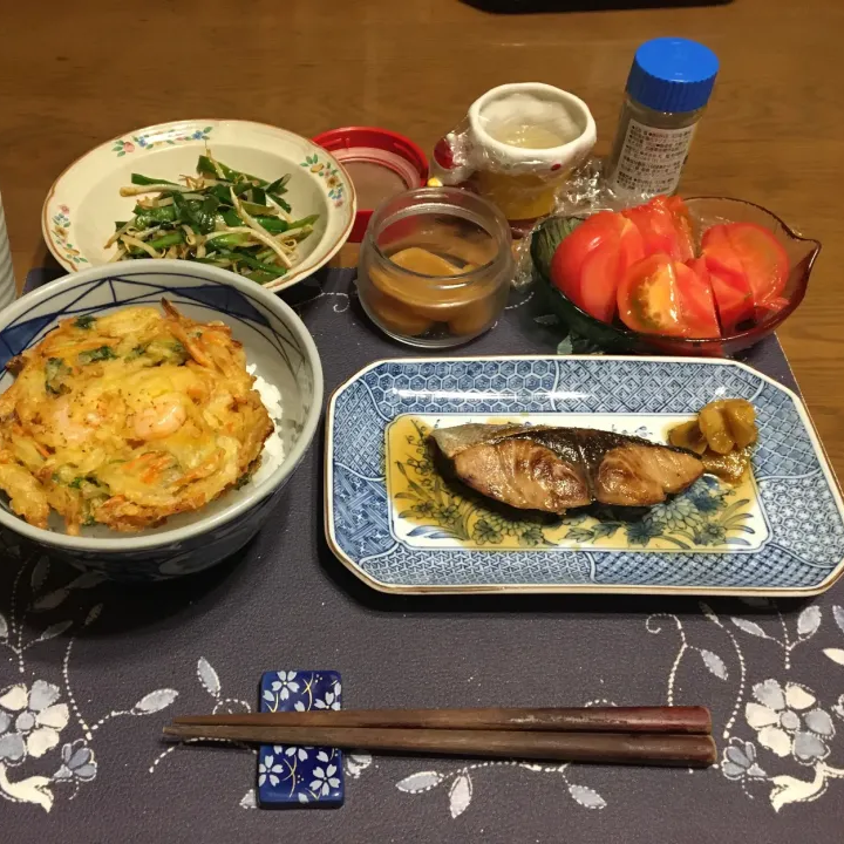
The longest side of the wooden chopstick located at (477, 743) is approximately 21.0 centimeters.
Between the red glass dish located at (710, 345) and the wooden chopstick located at (477, 743), the distance is 24.2 centimeters.
For the wooden chopstick located at (477, 743), the width is 0.9 centimeters.
Along its longest axis, the grilled fish fillet measures 11.6 centimeters.
